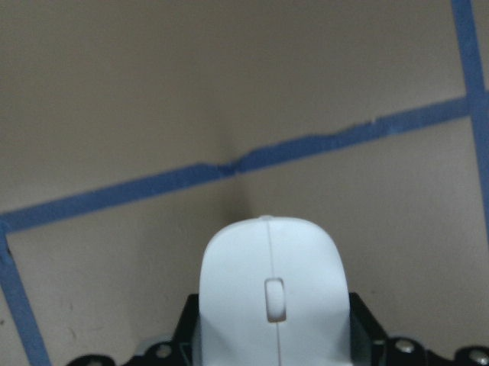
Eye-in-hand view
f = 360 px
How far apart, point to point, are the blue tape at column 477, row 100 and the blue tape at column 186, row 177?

14.8 centimetres

